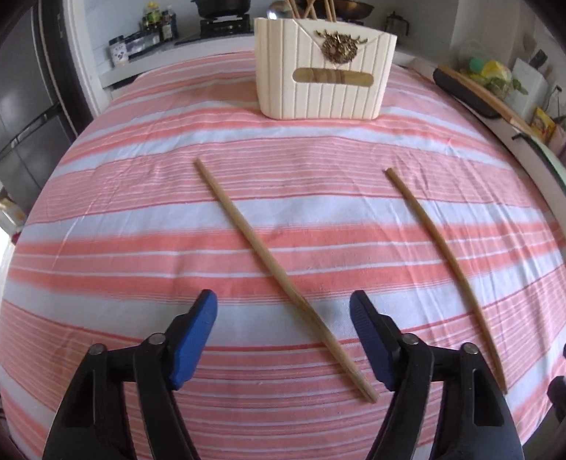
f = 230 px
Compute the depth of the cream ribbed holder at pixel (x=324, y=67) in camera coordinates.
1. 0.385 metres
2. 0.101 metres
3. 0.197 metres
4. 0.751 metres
3. 0.197 metres

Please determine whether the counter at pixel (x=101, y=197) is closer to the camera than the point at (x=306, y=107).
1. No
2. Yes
2. Yes

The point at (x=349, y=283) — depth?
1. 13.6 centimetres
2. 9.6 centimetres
1. 13.6 centimetres

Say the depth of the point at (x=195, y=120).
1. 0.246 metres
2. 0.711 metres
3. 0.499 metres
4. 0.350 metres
1. 0.246 metres

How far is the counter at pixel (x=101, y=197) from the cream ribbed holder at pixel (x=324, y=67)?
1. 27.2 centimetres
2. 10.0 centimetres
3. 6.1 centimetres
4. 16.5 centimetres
1. 27.2 centimetres

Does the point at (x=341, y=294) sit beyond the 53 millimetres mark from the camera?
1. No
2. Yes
2. Yes

